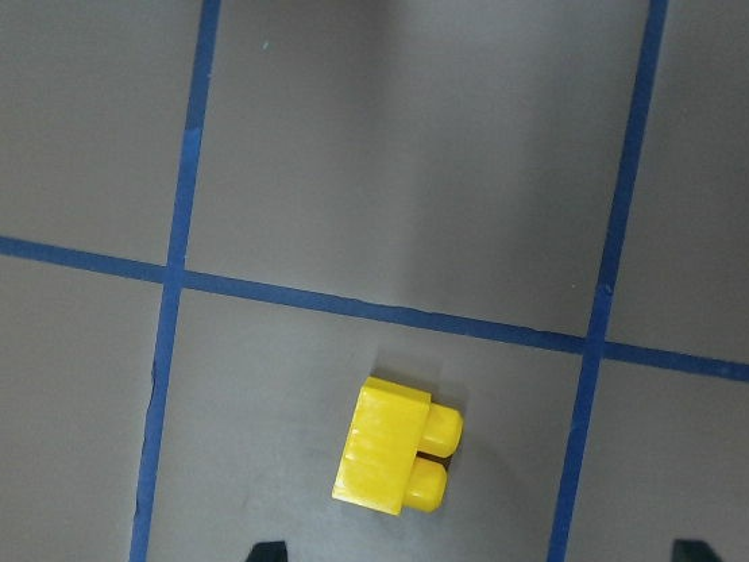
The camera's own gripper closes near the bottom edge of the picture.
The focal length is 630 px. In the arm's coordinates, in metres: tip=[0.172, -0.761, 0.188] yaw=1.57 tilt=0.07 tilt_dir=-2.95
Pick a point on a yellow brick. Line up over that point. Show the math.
Yellow brick: pixel (396, 465)
Where the gripper would land: (465, 413)
Error right in the picture: about -0.037 m
Error up in the picture: about -0.021 m
Picture right, in the arm's axes = (cos(yaw), sin(yaw)) = (cos(1.57), sin(1.57)) = (0.001, 1.000)
Picture up, in the arm's axes = (-sin(yaw), cos(yaw)) = (-1.000, 0.001)
Move = error right * picture right + error up * picture up = -0.037 * (0.001, 1.000) + (-0.021) * (-1.000, 0.001) = (0.021, -0.037) m
New position = tip + move = (0.172, -0.761) + (0.021, -0.037) = (0.193, -0.798) m
Distance to move = sqrt(0.021^2 + (-0.037)^2) = 0.043 m
Already lined up (within 0.02 m)? 0.043 >= 0.02, so no
